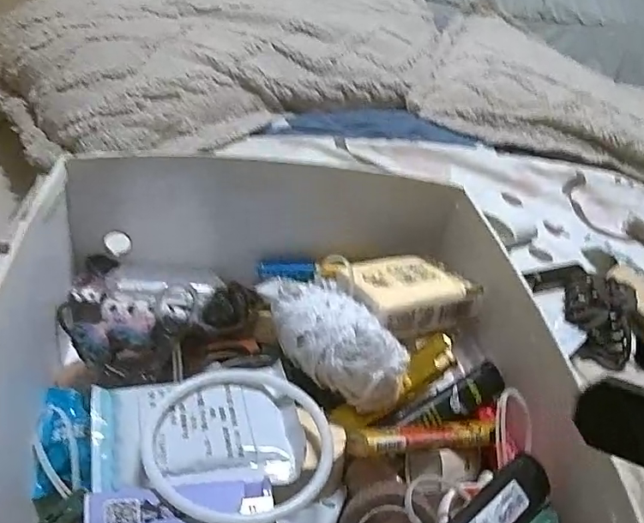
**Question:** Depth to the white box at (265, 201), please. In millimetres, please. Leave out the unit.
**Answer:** 337

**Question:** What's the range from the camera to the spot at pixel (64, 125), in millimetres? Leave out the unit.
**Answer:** 453

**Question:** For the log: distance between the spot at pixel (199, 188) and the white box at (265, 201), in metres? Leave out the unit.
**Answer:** 0.043

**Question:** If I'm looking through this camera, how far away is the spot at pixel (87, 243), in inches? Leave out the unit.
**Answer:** 13.0

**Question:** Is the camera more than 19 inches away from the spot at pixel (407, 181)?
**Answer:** no

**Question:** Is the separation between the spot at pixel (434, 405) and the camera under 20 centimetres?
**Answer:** no

